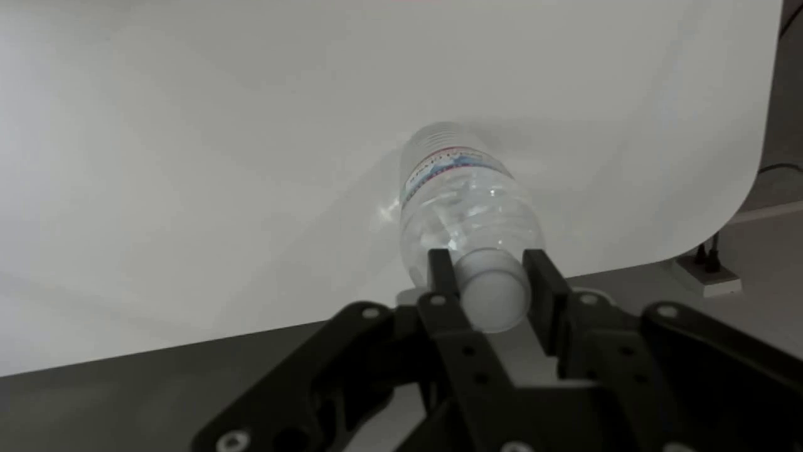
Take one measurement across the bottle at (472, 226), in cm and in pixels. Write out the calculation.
Physical span ≈ 6.1 cm
Opposite edges: (400, 228), (538, 226)
Span in the image = √((538 - 400)² + (228 - 226)²) = 138 px
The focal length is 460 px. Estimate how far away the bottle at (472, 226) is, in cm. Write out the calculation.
Depth = focal length · physical span / span in the image = 460 · 6.1 / 138 = 20.3 cm
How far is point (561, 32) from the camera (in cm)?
32.6
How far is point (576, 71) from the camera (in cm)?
33.7
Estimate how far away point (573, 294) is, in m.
0.130
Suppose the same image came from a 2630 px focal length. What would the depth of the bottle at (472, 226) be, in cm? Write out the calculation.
Depth = focal length · physical span / span in the image = 2630 · 6.1 / 138 = 116.3 cm
